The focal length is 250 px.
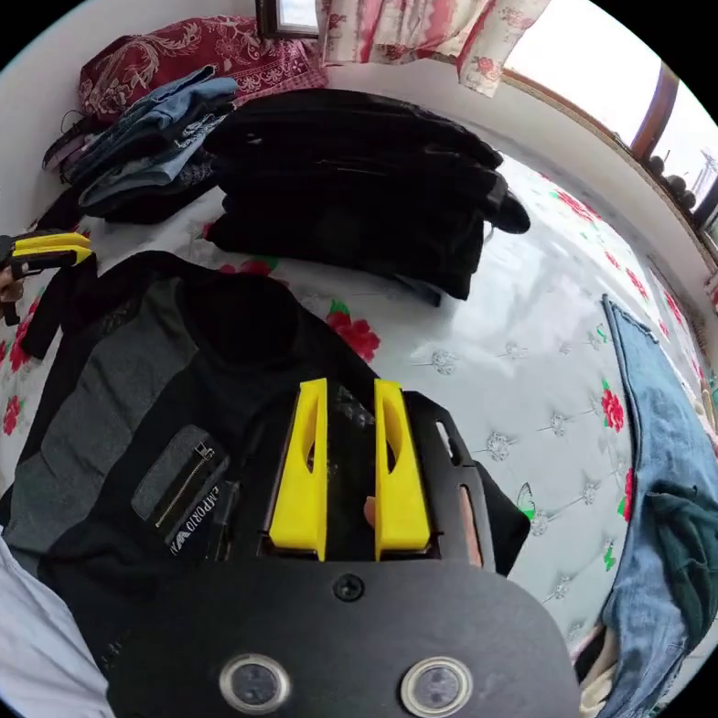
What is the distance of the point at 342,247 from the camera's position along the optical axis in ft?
1.206

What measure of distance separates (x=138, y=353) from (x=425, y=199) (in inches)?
17.50

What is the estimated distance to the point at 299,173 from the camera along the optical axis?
295 millimetres

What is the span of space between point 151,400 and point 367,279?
380 mm

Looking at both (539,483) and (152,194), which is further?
(152,194)

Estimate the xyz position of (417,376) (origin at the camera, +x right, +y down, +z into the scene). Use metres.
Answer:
(0.082, 0.023, 0.353)

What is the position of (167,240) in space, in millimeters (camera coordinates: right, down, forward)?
(-423, -284, 448)

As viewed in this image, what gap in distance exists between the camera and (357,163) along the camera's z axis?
274 millimetres

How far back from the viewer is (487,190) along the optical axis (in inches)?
10.47

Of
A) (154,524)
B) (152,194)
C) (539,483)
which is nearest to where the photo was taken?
(154,524)

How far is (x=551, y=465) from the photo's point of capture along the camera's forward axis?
0.315 meters

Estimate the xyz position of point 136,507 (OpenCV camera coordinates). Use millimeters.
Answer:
(-279, 179, 208)

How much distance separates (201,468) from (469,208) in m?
0.462

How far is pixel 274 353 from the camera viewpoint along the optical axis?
0.330 meters

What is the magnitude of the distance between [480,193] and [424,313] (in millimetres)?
199

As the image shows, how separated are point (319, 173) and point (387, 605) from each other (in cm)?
39.7

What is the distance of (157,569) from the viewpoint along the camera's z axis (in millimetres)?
178

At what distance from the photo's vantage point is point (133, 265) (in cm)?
35.9

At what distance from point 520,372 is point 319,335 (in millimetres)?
329

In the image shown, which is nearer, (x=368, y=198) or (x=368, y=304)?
(x=368, y=198)

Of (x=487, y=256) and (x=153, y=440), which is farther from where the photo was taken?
(x=487, y=256)

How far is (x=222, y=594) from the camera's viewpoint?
3.4 cm

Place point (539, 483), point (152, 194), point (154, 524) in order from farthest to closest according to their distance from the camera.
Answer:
point (152, 194)
point (539, 483)
point (154, 524)
